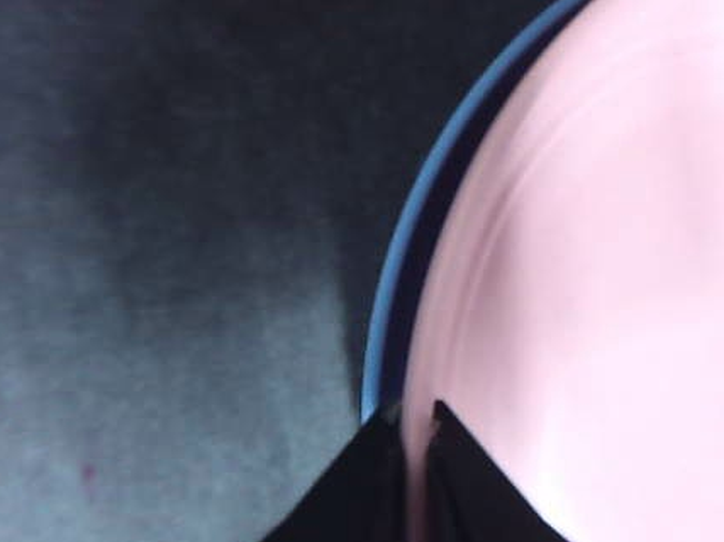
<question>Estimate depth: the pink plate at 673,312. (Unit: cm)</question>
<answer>15.3</answer>
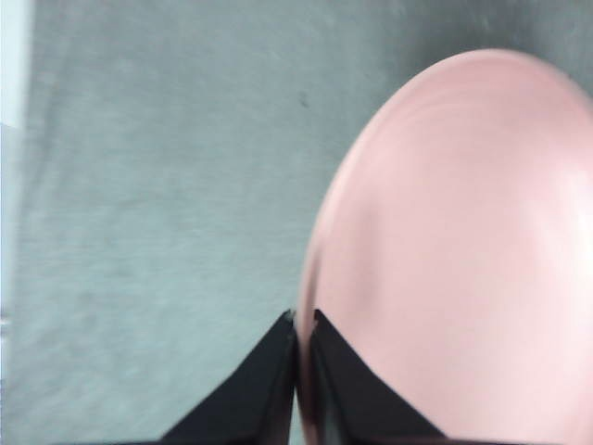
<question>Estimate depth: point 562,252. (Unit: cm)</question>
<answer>17.9</answer>
